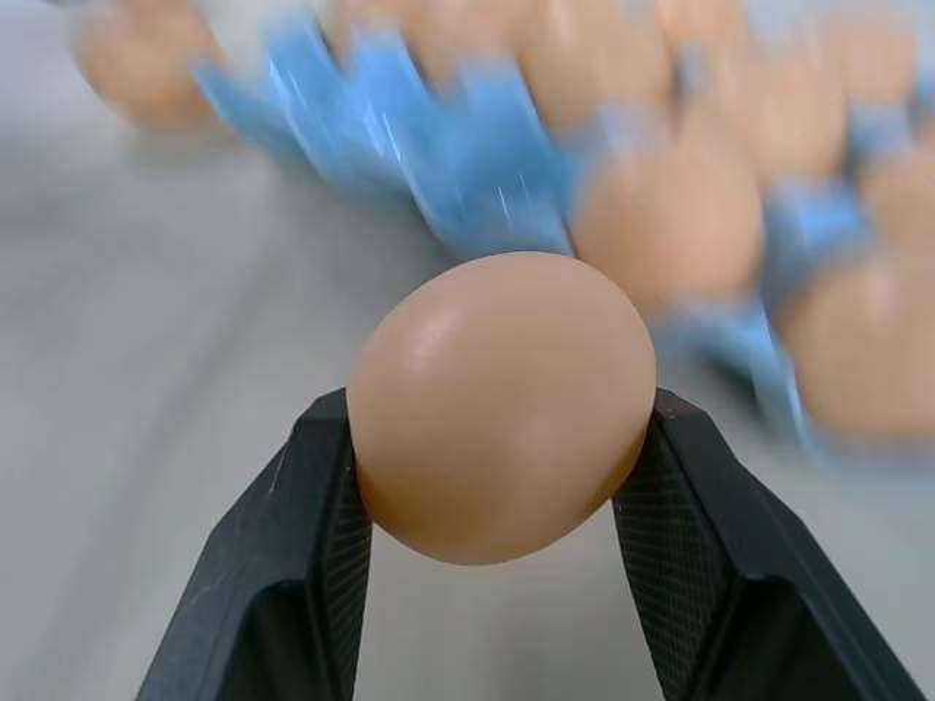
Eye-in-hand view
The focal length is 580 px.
the loose eggs at <501, 406> camera depth (mm): 69
the loose eggs at <501, 406> width, estimated (mm): 40
